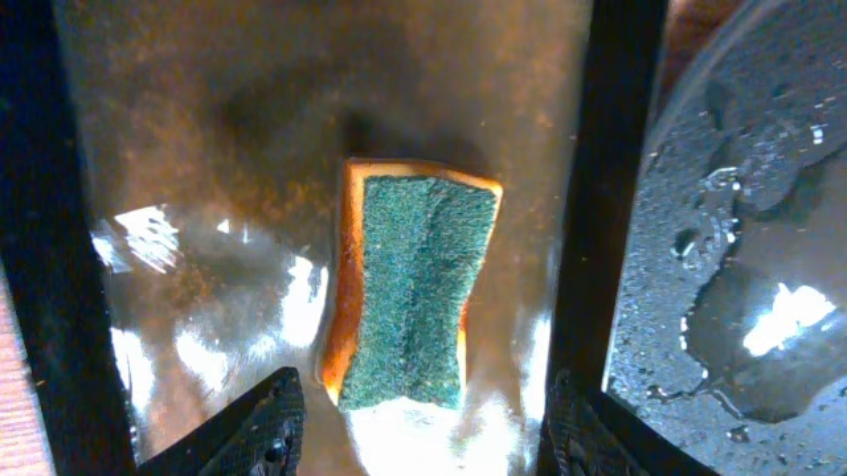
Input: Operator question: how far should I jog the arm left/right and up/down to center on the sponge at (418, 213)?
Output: Left: 2 mm, up: 19 mm
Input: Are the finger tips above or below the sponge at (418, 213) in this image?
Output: Below
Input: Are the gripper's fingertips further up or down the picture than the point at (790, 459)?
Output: Up
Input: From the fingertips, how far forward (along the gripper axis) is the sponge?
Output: ~57 mm
